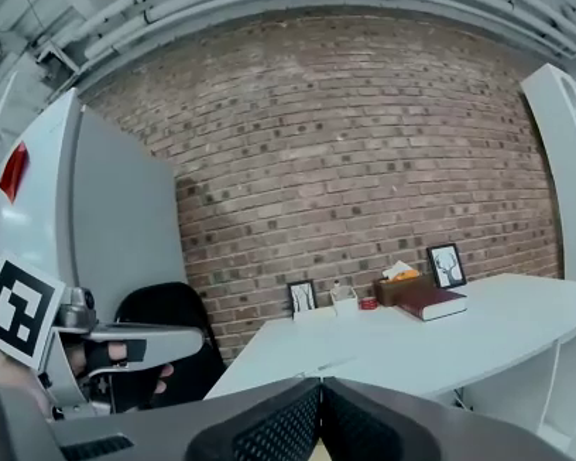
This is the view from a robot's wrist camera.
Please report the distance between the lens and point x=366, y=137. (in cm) approximately 93.6 centimeters
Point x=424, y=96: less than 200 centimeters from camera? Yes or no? yes
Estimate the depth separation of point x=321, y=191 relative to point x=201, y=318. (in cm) approximately 14.7 centimeters
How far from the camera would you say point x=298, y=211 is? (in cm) approximately 93.0 centimeters
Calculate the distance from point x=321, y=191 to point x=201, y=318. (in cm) approximately 72.0 centimeters
